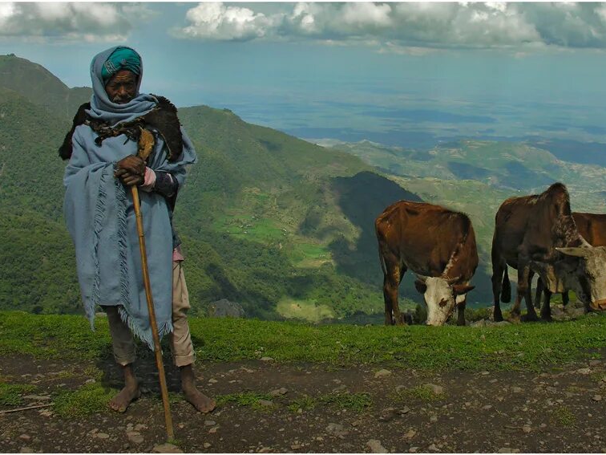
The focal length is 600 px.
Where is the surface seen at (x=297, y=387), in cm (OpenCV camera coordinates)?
(-6, 191, 723)

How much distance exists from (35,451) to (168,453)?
127 centimetres

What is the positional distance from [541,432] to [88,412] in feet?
15.1

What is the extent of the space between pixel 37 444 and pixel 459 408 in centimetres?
426

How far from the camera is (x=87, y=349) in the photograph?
28.9 ft

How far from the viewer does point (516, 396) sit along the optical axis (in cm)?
673

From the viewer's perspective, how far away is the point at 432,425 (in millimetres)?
6032

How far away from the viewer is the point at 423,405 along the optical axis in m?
6.53

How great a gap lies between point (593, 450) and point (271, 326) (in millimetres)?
6710

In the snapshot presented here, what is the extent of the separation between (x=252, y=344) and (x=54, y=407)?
308cm

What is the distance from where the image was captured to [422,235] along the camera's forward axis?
50.2 feet

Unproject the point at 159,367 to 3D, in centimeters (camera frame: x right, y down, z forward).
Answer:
(-140, 137, 593)

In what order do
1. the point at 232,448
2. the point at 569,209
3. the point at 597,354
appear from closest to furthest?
1. the point at 232,448
2. the point at 597,354
3. the point at 569,209

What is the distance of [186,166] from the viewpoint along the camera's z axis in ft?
20.9

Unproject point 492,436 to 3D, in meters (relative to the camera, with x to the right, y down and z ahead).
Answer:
(1.82, 2.00, 5.78)

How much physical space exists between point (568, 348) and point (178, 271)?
5.58m

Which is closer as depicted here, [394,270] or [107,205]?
[107,205]

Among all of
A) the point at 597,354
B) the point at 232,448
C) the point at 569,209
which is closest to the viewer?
the point at 232,448

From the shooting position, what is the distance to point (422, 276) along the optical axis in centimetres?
1480

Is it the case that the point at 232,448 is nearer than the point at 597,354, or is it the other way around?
the point at 232,448

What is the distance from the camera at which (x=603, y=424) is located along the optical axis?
5.98 m

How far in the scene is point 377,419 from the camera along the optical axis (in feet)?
20.4

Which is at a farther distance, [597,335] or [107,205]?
[597,335]
